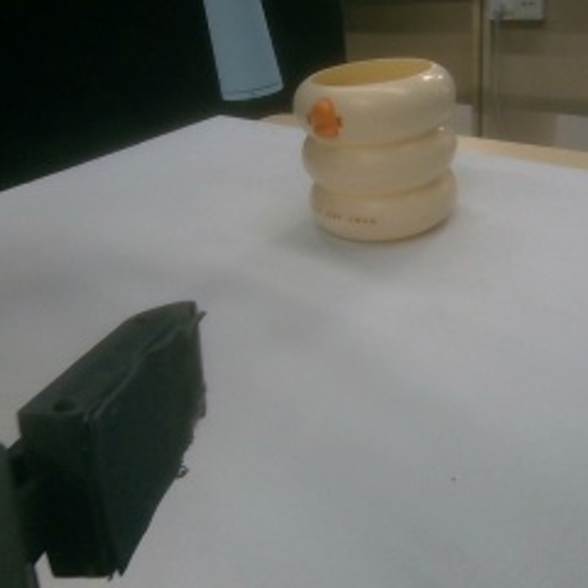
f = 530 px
the cream cup at x=378, y=148 real width (millimeters)	96
